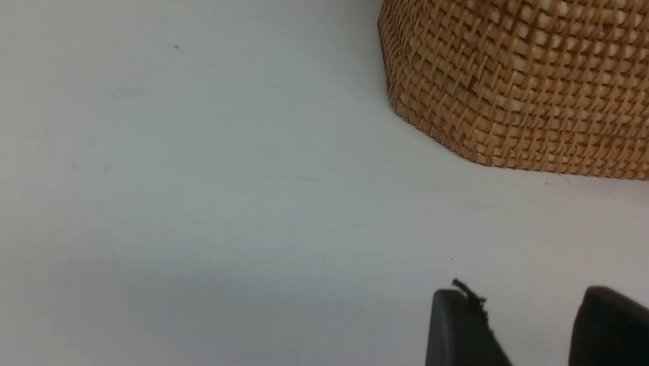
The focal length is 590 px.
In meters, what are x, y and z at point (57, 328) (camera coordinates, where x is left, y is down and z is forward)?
(0.091, 0.049, 0.199)

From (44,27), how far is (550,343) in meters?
0.289

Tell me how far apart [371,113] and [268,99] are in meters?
0.056

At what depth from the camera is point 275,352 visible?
0.210 m

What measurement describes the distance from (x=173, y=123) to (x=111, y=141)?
1.21 inches

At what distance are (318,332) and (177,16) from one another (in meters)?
0.215

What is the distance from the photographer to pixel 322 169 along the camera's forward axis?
0.281 metres

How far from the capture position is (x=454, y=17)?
0.277m

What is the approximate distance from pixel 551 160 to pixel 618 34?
7.1cm

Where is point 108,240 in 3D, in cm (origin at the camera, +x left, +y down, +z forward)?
(8.4, 2.2, 22.8)

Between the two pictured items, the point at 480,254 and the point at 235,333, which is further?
the point at 480,254

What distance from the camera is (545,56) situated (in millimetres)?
264

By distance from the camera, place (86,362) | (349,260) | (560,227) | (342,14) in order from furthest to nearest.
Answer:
1. (342,14)
2. (560,227)
3. (349,260)
4. (86,362)

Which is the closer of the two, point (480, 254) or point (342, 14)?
point (480, 254)

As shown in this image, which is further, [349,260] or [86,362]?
[349,260]

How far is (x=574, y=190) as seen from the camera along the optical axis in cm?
30.7

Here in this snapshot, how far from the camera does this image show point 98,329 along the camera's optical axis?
0.202 metres

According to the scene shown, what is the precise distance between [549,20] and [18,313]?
0.765 ft

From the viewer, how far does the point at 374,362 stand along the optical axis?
216 millimetres

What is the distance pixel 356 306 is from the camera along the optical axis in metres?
0.231

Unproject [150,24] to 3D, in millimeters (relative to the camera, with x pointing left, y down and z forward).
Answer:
(99, -91, 336)

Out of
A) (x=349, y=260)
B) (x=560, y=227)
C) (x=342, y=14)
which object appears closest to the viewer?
(x=349, y=260)

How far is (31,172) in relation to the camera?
0.244 metres
